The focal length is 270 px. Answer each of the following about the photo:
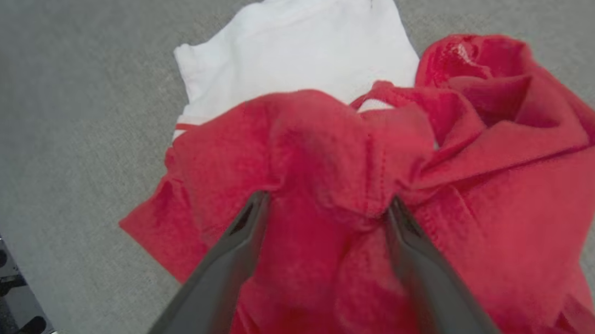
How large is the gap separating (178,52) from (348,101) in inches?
3.94

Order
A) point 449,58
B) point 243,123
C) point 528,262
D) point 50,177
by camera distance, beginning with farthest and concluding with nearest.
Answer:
point 50,177 → point 449,58 → point 243,123 → point 528,262

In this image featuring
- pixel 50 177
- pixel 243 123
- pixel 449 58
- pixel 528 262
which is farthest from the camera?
pixel 50 177

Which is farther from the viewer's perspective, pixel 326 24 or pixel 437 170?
pixel 326 24

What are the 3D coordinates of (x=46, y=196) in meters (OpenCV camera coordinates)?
(-0.157, 0.018, 0.172)

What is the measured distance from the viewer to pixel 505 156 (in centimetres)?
8.4

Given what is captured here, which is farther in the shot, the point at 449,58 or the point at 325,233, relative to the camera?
the point at 449,58

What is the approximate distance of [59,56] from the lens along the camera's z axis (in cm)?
18.1

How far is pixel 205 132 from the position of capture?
114mm

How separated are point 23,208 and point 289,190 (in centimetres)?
18.6

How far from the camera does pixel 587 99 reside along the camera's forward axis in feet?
0.484

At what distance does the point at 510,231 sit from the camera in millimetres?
80

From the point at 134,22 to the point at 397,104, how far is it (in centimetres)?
17.2

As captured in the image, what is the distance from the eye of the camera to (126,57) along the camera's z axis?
0.567ft

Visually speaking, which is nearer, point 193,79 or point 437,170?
point 437,170

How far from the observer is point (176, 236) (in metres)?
0.137

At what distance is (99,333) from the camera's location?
155mm

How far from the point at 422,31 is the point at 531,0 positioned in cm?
8.3

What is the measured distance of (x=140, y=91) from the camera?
0.168 m

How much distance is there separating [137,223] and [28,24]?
17.4cm

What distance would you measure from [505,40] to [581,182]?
0.092 m

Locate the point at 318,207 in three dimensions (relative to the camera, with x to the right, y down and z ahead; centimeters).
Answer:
(0.8, 1.5, 10.1)

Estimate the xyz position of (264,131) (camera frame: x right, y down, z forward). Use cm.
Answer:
(-1.3, -1.4, 10.8)
